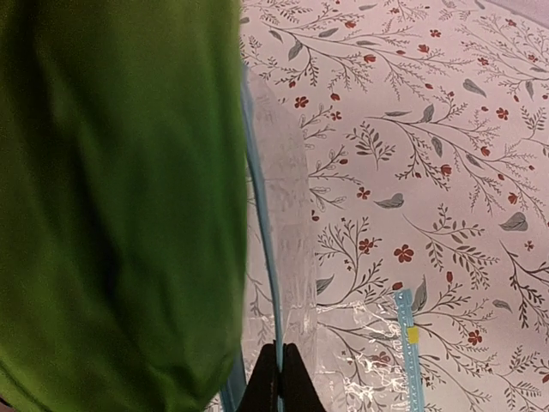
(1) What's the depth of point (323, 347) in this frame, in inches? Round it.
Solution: 9 in, roughly.
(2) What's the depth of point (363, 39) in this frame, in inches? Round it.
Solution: 13 in, roughly.
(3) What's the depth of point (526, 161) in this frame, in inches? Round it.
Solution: 9 in, roughly.
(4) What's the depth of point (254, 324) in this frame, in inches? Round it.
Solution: 10 in, roughly.
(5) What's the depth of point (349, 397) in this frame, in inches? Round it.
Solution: 8 in, roughly.
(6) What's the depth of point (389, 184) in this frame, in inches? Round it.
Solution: 10 in, roughly.
